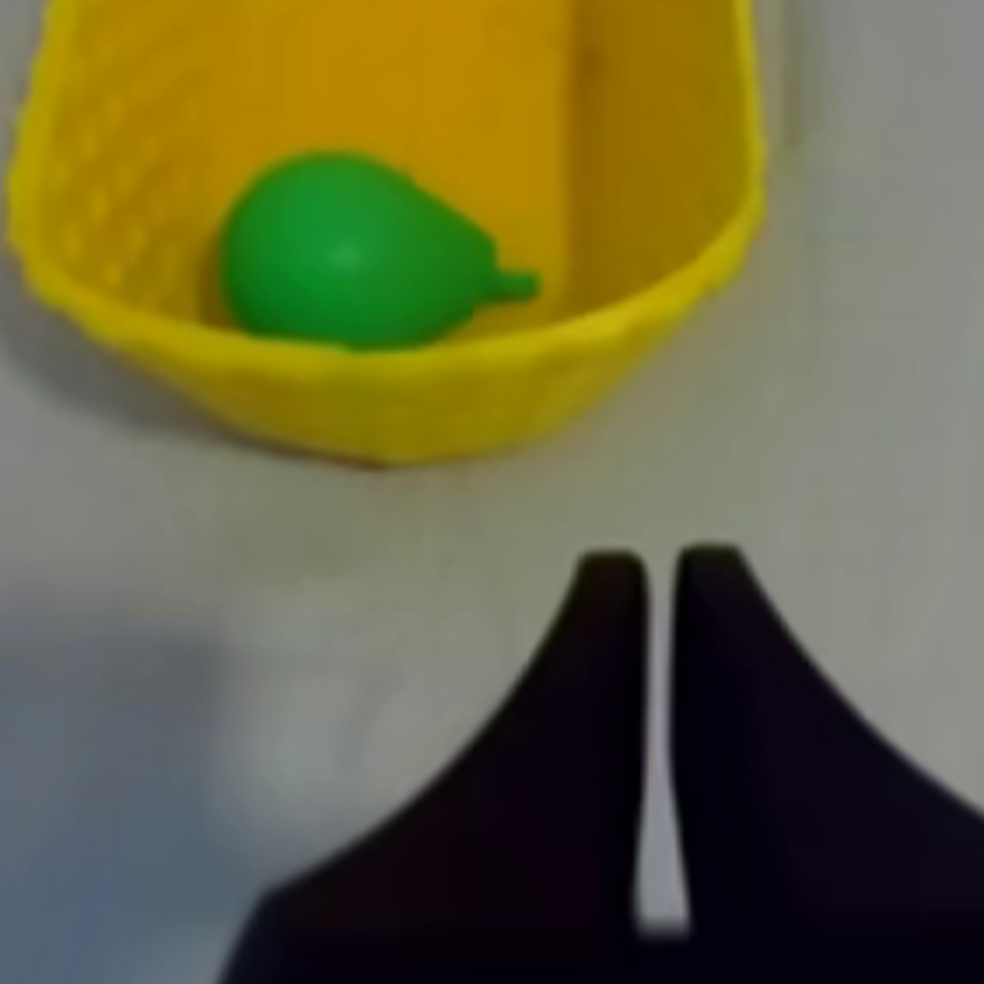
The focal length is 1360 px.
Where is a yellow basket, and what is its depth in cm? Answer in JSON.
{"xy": [414, 400], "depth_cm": 33.2}
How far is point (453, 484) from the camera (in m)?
0.424
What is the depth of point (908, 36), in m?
0.504
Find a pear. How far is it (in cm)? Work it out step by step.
Pixel: (362, 260)
Edges: (218, 250), (499, 250)
Size in pixels = 499 − 218 = 281 px
True size ≈ 8.9 cm
Distance = focal length × true size ÷ size in pixels = 1360 × 8.9 ÷ 281 = 43.1 cm
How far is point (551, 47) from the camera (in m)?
0.467
